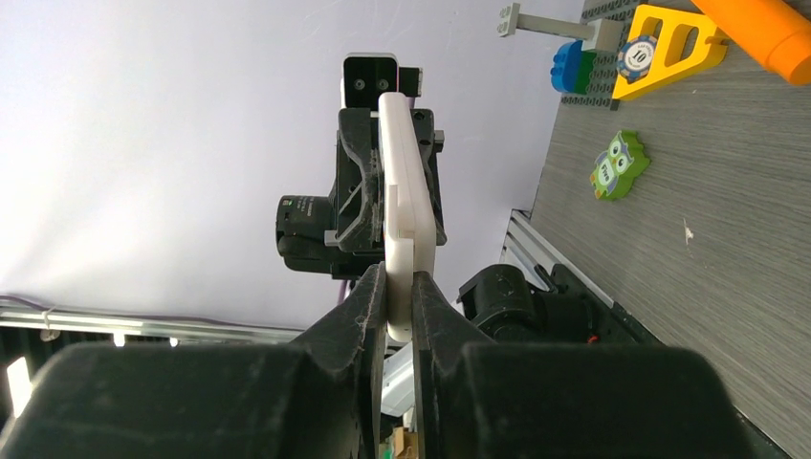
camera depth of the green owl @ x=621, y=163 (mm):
428
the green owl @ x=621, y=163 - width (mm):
71
